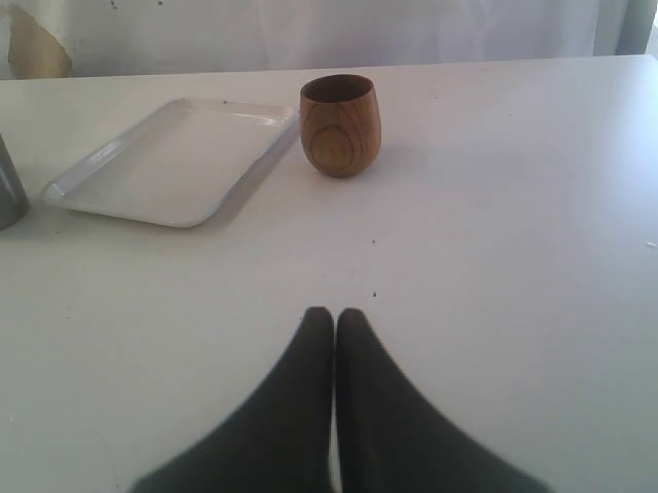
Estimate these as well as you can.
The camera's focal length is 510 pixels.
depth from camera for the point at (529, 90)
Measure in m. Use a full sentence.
In camera coordinates, the point at (529, 90) has a depth of 0.598 m.
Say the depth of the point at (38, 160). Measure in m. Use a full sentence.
The point at (38, 160) lies at roughly 0.579 m from the camera.
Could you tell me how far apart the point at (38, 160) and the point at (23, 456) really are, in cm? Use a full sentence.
The estimated distance from the point at (23, 456) to the point at (38, 160) is 39.6 cm.
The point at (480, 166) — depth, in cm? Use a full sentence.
From the lens, the point at (480, 166) is about 47.1 cm away.
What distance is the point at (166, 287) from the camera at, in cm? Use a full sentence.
The point at (166, 287) is at a depth of 37.9 cm.
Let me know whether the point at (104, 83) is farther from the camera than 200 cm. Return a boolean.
False
